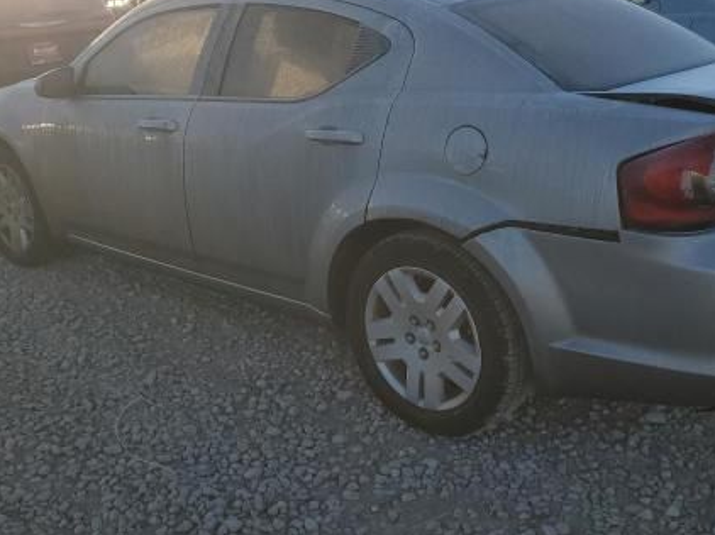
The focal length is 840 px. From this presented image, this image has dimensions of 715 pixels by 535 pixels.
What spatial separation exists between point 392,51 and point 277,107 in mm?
533

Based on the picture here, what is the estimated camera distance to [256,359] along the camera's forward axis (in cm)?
366

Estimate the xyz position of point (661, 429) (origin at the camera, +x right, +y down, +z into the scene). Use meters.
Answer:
(1.07, 0.57, 2.96)

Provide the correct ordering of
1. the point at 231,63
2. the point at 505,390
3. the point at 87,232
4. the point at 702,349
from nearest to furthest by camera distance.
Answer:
the point at 702,349, the point at 505,390, the point at 231,63, the point at 87,232

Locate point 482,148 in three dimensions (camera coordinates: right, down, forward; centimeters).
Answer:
(39, -37, 258)

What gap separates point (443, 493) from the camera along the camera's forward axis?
2.72 meters

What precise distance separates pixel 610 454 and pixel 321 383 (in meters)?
1.17

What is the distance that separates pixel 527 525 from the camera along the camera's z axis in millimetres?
2544

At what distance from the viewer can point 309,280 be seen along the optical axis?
320 centimetres

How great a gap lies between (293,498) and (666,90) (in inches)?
67.4

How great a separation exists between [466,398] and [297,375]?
2.99ft

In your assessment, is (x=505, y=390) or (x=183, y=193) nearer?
(x=505, y=390)

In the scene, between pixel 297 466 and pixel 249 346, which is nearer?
pixel 297 466

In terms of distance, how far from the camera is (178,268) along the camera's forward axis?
3.79m

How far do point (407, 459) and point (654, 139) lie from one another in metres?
1.34

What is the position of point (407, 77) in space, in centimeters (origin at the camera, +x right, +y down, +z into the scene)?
(17, -65, 282)

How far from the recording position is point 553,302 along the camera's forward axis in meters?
2.51

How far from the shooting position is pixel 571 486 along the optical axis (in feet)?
8.87

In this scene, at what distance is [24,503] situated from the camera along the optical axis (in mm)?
2779

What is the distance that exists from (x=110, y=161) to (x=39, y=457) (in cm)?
143

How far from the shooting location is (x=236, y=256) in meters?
3.46

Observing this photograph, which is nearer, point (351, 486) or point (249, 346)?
point (351, 486)

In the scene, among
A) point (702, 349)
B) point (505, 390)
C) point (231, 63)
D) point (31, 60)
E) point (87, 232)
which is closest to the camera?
point (702, 349)
